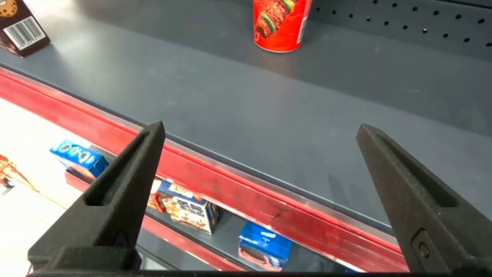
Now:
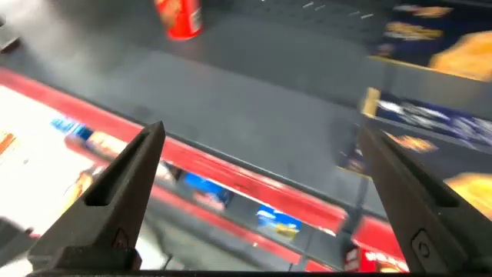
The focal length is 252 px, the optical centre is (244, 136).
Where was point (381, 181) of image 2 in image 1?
on the gripper
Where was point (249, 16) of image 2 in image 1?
[359, 29]
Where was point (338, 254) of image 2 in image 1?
out of view
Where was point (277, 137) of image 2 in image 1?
[489, 213]
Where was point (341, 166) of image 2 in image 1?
out of view
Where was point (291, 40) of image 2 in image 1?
[430, 62]
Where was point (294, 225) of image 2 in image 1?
out of view
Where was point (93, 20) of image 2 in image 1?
[148, 19]
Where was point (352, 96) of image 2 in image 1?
out of view
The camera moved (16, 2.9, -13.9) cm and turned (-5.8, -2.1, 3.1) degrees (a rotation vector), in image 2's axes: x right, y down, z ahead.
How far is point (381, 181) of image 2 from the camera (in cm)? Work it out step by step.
Same point in image 1: it moves with the camera, so can't triangulate
Depth ≈ 10.1 cm
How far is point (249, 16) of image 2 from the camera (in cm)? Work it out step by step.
Same point in image 1: (359, 29)
Lens distortion: small
Corrected for the turn = (359, 29) rotated by (5.8, 2.1, -3.1) degrees = (370, -12)
Parallax in x = 370 - 249 = 121 px
Pixels from centre = 370 - 244 = 126 px
Depth = (focal length × move right - pixels from centre × move ahead) / parallax = (252 × 16 - 126 × (-13.9)) / 121 = (4032 - (-1751.4)) / 121 = 5783.4 / 121 = 47.8 cm
